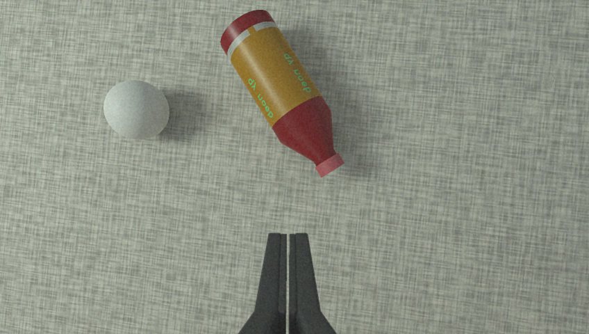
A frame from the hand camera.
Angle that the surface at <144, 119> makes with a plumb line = 41°
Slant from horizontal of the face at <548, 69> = 0°
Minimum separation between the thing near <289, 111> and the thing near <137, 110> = 8.6 cm
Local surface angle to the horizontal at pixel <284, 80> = 10°
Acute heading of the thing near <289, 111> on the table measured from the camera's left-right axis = 58°
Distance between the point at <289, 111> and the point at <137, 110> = 16.1 cm
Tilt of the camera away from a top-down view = 5°
